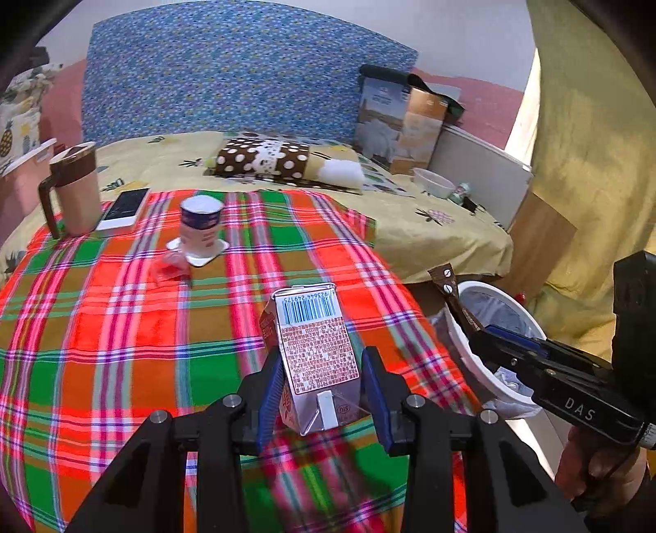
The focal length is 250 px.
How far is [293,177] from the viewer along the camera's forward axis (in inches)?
28.29

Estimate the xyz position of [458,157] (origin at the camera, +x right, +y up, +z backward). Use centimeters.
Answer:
(72.7, 71.7, -111.3)

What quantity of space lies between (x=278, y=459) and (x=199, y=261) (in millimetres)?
225

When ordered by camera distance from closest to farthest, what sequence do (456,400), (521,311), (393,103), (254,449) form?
1. (254,449)
2. (456,400)
3. (521,311)
4. (393,103)

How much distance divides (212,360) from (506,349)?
0.22m

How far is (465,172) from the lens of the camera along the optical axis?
1103 millimetres

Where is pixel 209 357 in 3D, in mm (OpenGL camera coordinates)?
(-98, -58, -193)

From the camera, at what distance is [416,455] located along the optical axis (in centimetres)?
5.3

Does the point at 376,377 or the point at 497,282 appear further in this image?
the point at 497,282

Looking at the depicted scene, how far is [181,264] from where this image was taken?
22.8cm

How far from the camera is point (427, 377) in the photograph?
227 mm

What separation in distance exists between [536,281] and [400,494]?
114.4 centimetres

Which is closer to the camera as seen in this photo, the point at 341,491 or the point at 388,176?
the point at 341,491

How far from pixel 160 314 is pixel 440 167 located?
1511 mm

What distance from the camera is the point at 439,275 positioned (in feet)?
0.60

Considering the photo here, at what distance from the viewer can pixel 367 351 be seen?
0.363 ft

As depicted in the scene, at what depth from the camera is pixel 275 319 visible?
120 millimetres

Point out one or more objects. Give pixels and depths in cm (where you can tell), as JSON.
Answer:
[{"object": "sachet", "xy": [455, 299], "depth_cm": 17.1}, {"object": "dotted pillow", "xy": [263, 162], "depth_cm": 67.6}, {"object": "brown mug", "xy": [76, 195]}, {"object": "phone", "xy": [125, 207], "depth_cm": 30.2}, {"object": "red drink carton", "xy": [314, 349], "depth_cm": 11.4}, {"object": "coaster", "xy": [199, 260], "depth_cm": 27.0}]
